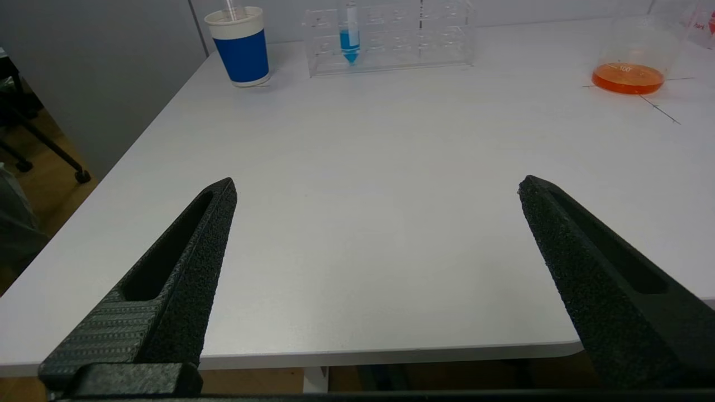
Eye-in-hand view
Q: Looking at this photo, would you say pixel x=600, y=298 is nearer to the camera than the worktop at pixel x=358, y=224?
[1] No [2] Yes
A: 2
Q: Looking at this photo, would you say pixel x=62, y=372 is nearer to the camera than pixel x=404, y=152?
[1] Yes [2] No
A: 1
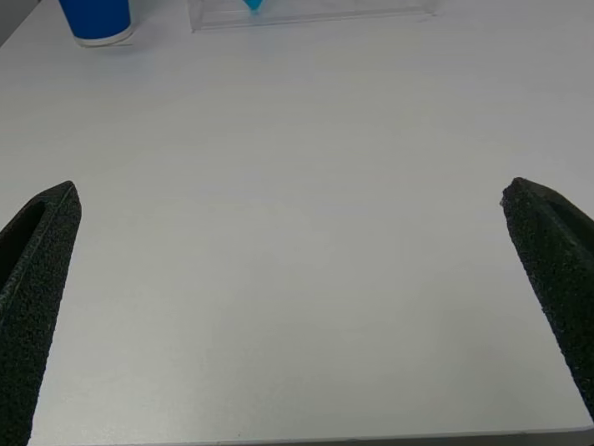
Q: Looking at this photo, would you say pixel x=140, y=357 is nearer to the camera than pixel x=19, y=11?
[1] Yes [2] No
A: 1
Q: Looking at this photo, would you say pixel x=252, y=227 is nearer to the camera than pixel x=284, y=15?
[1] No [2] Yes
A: 2
